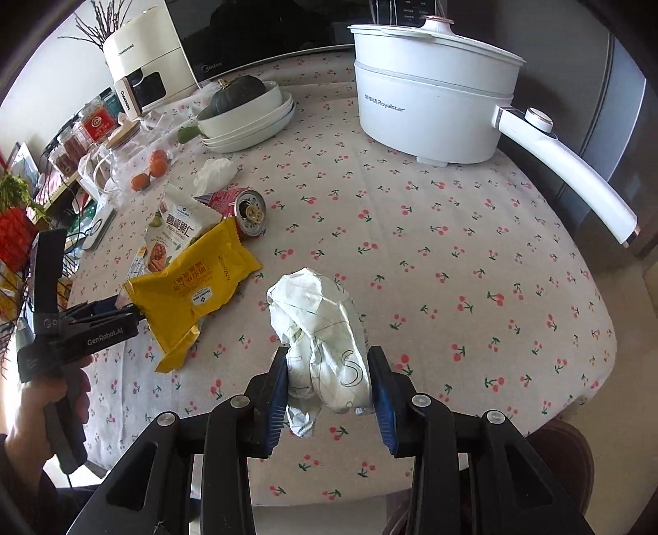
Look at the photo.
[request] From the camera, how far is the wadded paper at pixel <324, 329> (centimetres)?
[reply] 9.7 centimetres
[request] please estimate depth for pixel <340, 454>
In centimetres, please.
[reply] 14.6 centimetres
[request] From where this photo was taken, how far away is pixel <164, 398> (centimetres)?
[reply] 18.7 centimetres
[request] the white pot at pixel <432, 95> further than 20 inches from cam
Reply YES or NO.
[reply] NO
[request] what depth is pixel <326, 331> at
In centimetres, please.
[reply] 9.7 centimetres
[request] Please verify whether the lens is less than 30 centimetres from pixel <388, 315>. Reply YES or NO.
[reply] YES
